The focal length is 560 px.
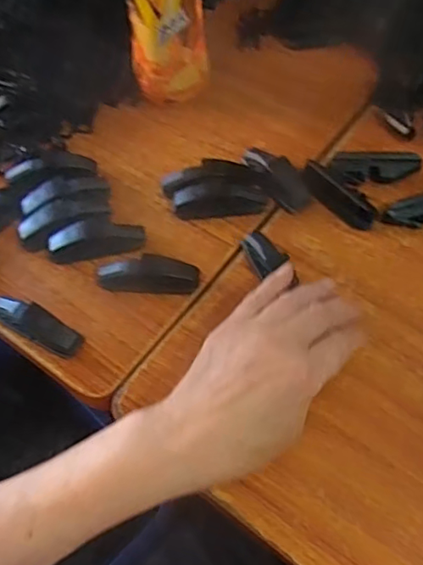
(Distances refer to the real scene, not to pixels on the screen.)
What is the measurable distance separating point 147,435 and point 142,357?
88 millimetres

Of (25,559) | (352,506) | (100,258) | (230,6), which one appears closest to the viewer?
(25,559)

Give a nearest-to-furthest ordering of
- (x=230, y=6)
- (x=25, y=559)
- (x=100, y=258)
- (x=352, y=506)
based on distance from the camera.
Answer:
(x=25, y=559) < (x=352, y=506) < (x=100, y=258) < (x=230, y=6)

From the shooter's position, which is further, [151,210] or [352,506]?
[151,210]

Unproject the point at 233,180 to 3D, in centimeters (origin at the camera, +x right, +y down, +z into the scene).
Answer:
(1.7, -8.0, 44.9)

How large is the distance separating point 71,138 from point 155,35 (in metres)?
0.115

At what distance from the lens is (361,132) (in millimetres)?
494

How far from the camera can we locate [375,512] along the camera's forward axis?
330 millimetres

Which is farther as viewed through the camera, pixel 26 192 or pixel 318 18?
pixel 318 18

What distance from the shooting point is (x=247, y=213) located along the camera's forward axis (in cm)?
45.5

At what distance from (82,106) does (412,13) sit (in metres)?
0.317

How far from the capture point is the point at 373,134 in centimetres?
49.1

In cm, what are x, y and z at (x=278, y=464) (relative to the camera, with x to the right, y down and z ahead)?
(4.2, 11.4, 34.1)

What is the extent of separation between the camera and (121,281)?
0.413m

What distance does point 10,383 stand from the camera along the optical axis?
858mm

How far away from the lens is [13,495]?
0.306m

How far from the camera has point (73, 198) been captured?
1.463 feet

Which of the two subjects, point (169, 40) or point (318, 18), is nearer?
point (169, 40)

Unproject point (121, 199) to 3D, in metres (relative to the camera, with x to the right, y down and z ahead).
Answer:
(-0.073, -0.067, 0.462)

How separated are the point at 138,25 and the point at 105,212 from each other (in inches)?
6.08

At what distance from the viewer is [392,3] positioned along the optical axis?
55.4cm

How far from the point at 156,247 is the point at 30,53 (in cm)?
22.1

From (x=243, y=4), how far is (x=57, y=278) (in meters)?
0.358
